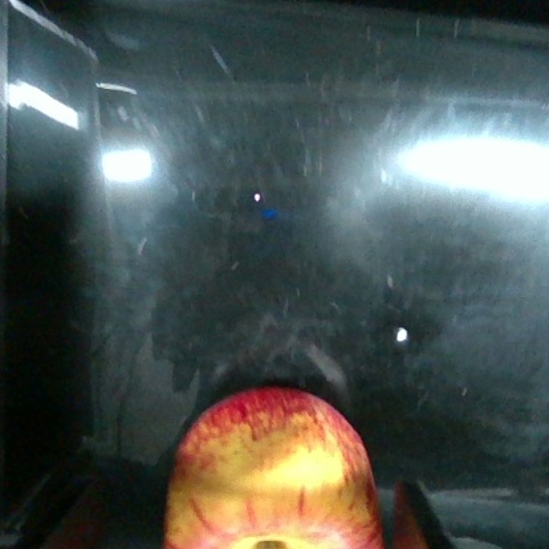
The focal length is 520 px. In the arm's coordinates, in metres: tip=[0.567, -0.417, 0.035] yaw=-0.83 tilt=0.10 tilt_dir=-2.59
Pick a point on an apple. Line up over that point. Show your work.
Apple: pixel (273, 527)
Going straight down, the gripper lands at: (247, 508)
Error right in the picture ~ 0.009 m
Error up in the picture ~ 0.012 m, ignoring height (the point only appears below the landing spot because of the viewpoint)
Picture right, in the arm's axes = (cos(yaw), sin(yaw)) = (cos(-0.83), sin(-0.83)) = (0.675, -0.738)
Picture up, in the arm's axes = (-sin(yaw), cos(yaw)) = (0.738, 0.675)
Move = error right * picture right + error up * picture up = 0.009 * (0.675, -0.738) + 0.012 * (0.738, 0.675) = (0.015, 0.001) m
Target = tip + move = (0.567, -0.417) + (0.015, 0.001) = (0.582, -0.416) m
Distance to move = sqrt(0.015**2 + 0.001**2) = 0.015 m
Lined up before moving (within 0.02 m)? 0.015 < 0.02, so yes
